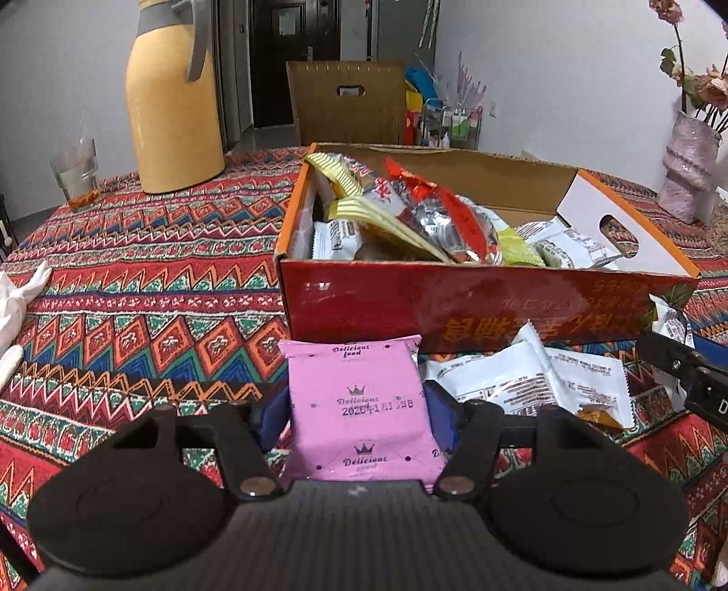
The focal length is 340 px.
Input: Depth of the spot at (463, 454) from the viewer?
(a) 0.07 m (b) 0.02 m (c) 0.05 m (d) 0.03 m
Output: (a) 0.07 m
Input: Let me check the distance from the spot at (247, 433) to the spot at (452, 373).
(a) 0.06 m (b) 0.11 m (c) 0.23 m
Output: (b) 0.11 m
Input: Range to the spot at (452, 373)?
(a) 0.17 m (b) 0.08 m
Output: (a) 0.17 m
